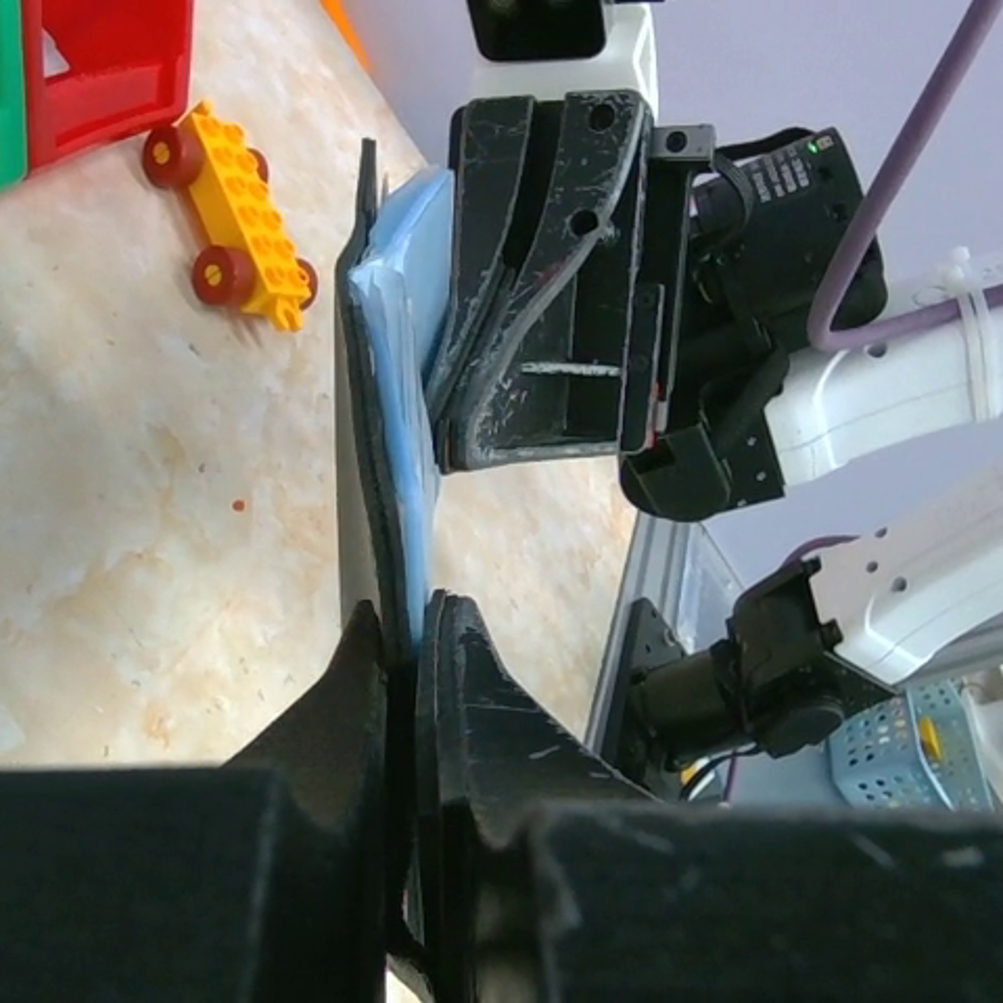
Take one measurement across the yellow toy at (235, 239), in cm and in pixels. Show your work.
Physical span ~ 10.3 cm
Opposite edges: (182, 120), (274, 326)
Apparent span = sqrt((274 - 182)**2 + (326 - 120)**2) = 226 px
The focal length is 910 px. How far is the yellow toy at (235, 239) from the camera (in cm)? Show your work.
Distance = focal length * physical span / apparent span = 910 * 10.3 / 226 = 41.5 cm
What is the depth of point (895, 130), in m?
0.648
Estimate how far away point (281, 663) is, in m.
0.362
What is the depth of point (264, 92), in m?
0.547
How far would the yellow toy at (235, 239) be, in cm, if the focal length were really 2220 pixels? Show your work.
Distance = focal length * physical span / apparent span = 2220 * 10.3 / 226 = 101.2 cm
